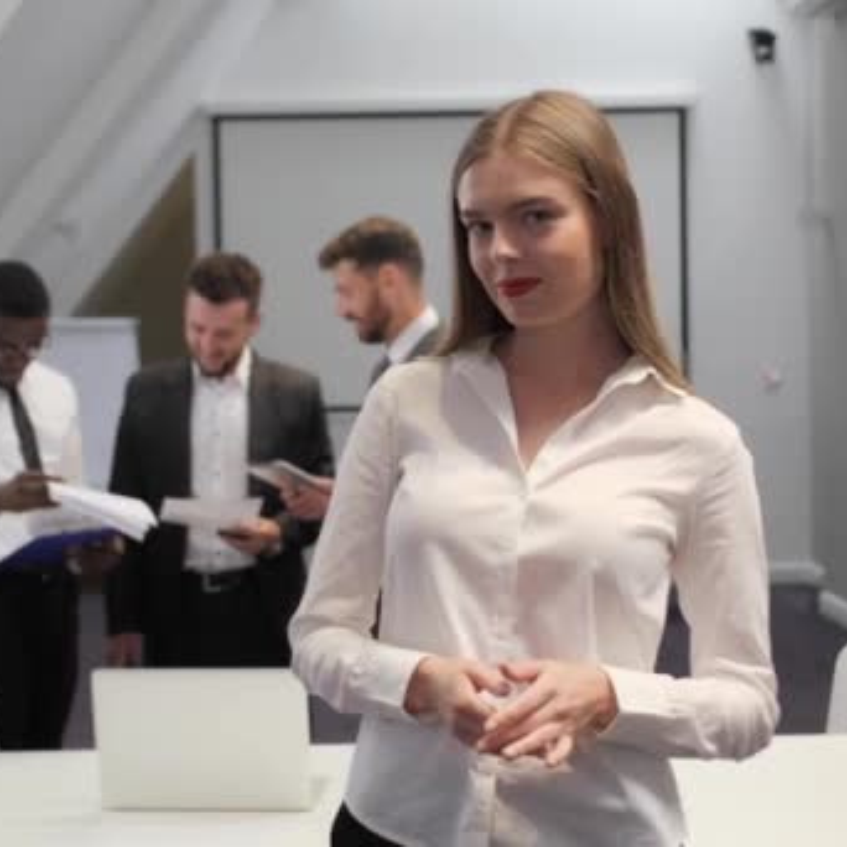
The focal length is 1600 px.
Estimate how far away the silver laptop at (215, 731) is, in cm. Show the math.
Endpoints: (94, 740), (310, 740)
Actual size ≈ 30.8 cm
Size in the image = 310 − 94 = 216 px
Distance = focal length × actual size / size in the image = 1600 × 30.8 / 216 = 228.1 cm
